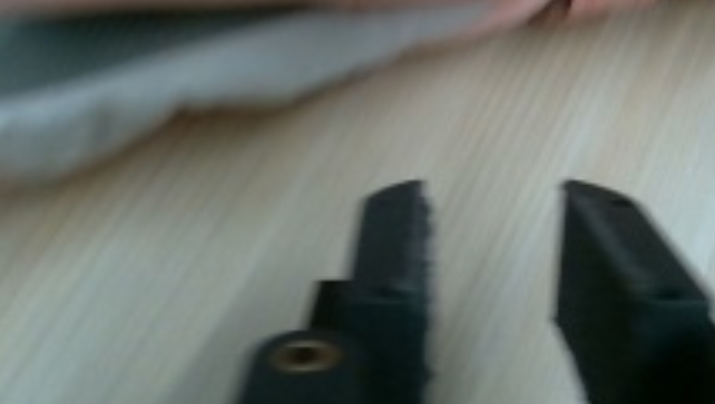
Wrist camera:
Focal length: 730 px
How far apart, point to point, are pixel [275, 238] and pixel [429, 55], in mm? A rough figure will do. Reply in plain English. Just about 52 millimeters.
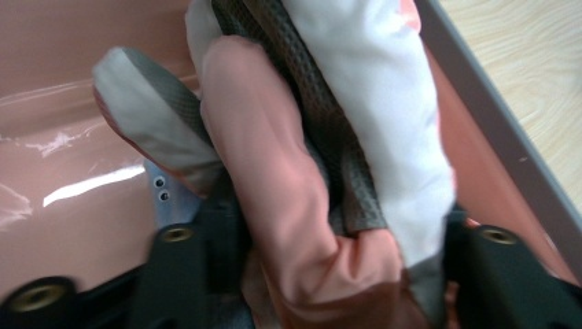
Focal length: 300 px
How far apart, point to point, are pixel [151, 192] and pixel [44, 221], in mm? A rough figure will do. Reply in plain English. Just about 42 millimeters.
